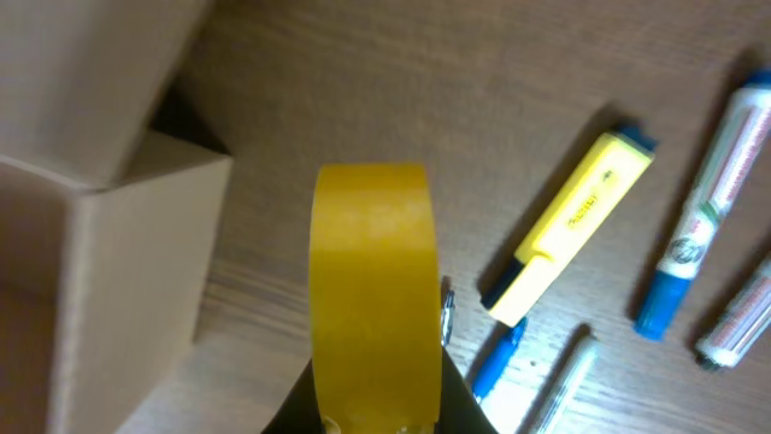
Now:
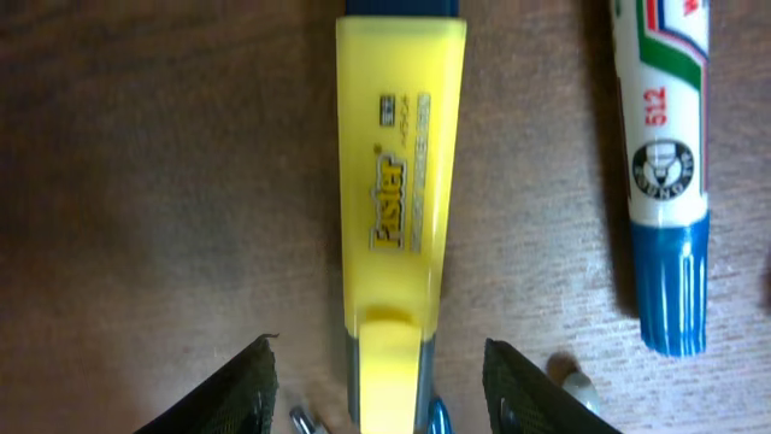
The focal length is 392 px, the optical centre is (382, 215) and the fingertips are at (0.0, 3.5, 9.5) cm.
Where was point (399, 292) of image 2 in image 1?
[558, 250]
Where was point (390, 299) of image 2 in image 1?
[552, 251]
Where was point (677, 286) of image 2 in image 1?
[665, 305]
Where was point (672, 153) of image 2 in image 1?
[691, 246]
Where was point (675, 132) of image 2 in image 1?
[697, 238]
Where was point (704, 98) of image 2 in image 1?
[713, 231]
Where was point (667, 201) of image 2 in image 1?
[679, 264]
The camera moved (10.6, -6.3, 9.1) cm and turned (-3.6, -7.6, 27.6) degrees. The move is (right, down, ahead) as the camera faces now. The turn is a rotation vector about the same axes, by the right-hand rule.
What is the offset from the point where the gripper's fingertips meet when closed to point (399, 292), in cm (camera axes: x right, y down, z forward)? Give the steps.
In image 1: (558, 250)
Lens distortion: small
With the camera's turn undone = (558, 250) rotated by (3.6, 7.6, -27.6) degrees = (613, 123)
Disparity in x = 613 - 399 = 214 px
Pixels from centre = 613 - 382 = 231 px
Depth = (focal length · move right - pixels from centre · move ahead) / disparity = (392 · 10.6 - 231 · 9.1) / 214 = (4155.2 - 2102.1) / 214 = 2053.1 / 214 = 9.6 cm
Right of the camera = (x - centre x) · depth / focal length = (399 - 382) · 9.6 / 392 = 0.4 cm
Down from the camera = (y - centre y) · depth / focal length = (292 - 215) · 9.6 / 392 = 1.9 cm
From the fingertips = (right, down, depth) - fingertips = (0.4, 1.9, 9.6) - (0.0, 3.5, 9.5) = (0.4, -1.6, 0.1) cm
If I closed now, would that point be between the fingertips? maybe
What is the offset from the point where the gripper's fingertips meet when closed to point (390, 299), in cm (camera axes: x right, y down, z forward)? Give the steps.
In image 1: (552, 251)
Lens distortion: small
With the camera's turn undone = (552, 251) rotated by (3.6, 7.6, -27.6) degrees = (608, 127)
Disparity in x = 608 - 390 = 218 px
Pixels from centre = 608 - 382 = 226 px
Depth = (focal length · move right - pixels from centre · move ahead) / disparity = (392 · 10.6 - 226 · 9.1) / 218 = (4155.2 - 2056.6) / 218 = 2098.6 / 218 = 9.6 cm
Right of the camera = (x - centre x) · depth / focal length = (390 - 382) · 9.6 / 392 = 0.2 cm
Down from the camera = (y - centre y) · depth / focal length = (299 - 215) · 9.6 / 392 = 2.1 cm
From the fingertips = (right, down, depth) - fingertips = (0.2, 2.1, 9.6) - (0.0, 3.5, 9.5) = (0.2, -1.4, 0.1) cm
If I closed now, would that point be between the fingertips? maybe
